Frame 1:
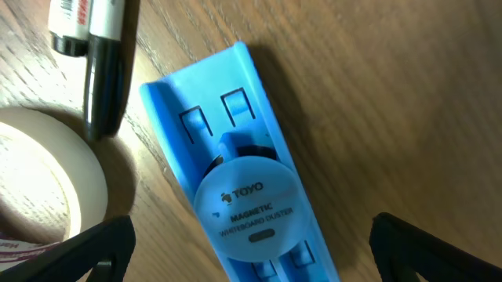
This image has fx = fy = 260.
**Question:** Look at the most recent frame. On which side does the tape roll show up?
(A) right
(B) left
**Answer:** (B) left

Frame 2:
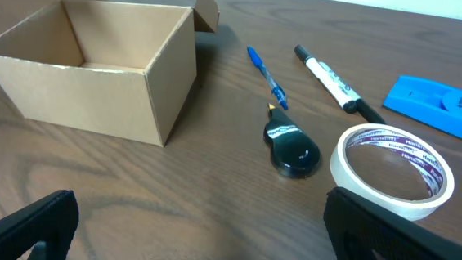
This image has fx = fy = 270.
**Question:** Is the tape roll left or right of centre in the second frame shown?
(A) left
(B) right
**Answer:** (B) right

